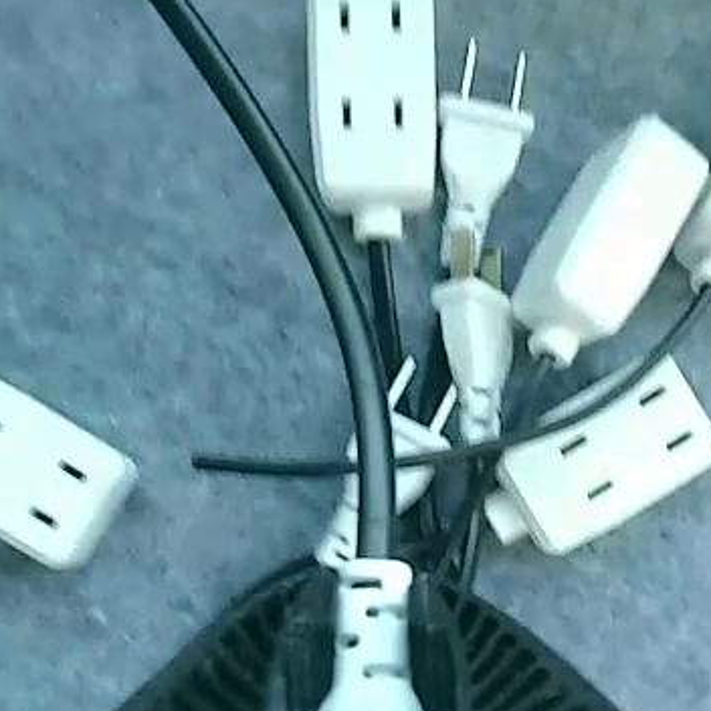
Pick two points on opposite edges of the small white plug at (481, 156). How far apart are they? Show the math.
Actual span: about 1.9 cm
Endpoints: (441, 156), (518, 156)
Apparent span = 518 - 441 = 77 px
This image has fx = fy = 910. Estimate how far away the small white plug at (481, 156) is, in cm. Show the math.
Distance from the camera = focal length * actual span / apparent span = 910 * 1.9 / 77 = 22.5 cm
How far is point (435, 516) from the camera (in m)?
0.222
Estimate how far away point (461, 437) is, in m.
0.215
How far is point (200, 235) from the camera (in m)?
0.226
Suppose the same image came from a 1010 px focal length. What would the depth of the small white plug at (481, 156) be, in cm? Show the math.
Distance from the camera = focal length * actual span / apparent span = 1010 * 1.9 / 77 = 24.9 cm
